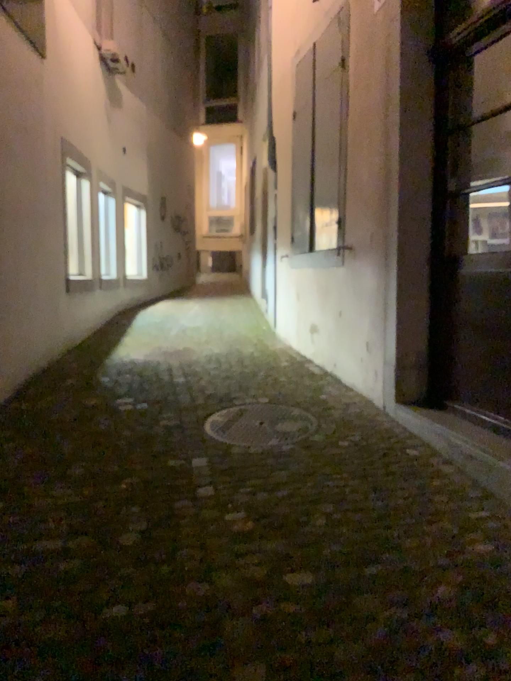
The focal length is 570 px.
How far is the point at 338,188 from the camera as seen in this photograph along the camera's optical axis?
4.46 metres

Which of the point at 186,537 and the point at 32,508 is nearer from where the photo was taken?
the point at 186,537

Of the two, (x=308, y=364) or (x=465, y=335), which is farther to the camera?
(x=308, y=364)

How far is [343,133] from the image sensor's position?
4250 mm

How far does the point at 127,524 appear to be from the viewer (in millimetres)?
2400

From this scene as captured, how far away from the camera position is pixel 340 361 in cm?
444

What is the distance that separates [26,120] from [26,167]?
0.36m

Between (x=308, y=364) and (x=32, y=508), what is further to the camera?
(x=308, y=364)

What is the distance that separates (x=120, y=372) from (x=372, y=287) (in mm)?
2182

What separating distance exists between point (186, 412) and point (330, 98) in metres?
2.94

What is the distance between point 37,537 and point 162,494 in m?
0.58

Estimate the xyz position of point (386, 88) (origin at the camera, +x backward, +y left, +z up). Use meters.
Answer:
(-3.49, -0.80, 1.50)

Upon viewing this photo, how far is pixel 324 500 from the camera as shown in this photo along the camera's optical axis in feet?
8.48

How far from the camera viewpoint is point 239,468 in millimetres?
2932

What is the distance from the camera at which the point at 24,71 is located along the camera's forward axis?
166 inches

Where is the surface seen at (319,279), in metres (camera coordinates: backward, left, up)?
(-4.91, -0.56, 0.46)

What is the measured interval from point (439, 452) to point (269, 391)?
146cm

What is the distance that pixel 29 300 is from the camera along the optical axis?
171 inches

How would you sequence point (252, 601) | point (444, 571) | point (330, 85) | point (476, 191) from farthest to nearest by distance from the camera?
point (330, 85), point (476, 191), point (444, 571), point (252, 601)

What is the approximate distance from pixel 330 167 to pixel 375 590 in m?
3.64

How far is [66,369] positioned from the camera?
186 inches

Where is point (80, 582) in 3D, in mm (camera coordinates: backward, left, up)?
(-2020, 618, -883)

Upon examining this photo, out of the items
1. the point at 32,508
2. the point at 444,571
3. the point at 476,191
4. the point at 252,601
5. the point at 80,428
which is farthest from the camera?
the point at 80,428
